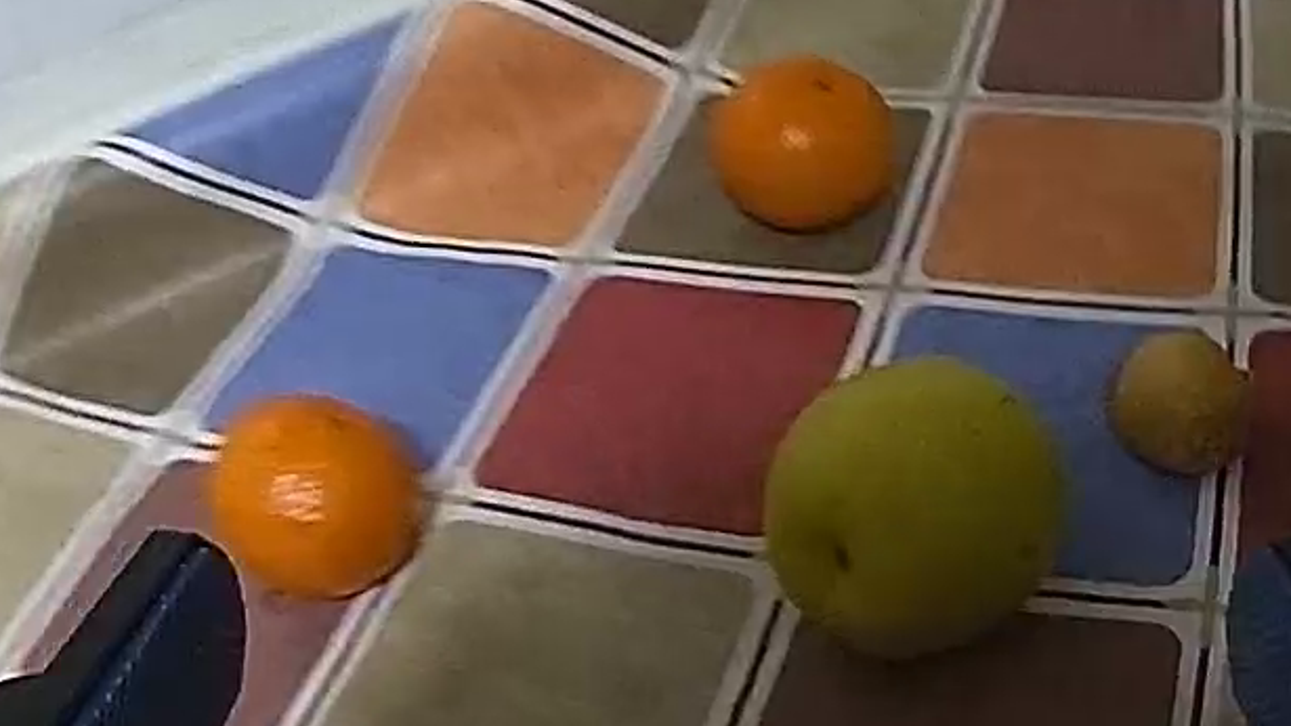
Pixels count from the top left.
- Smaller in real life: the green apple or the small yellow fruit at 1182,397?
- the small yellow fruit
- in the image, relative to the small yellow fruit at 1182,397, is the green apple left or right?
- left
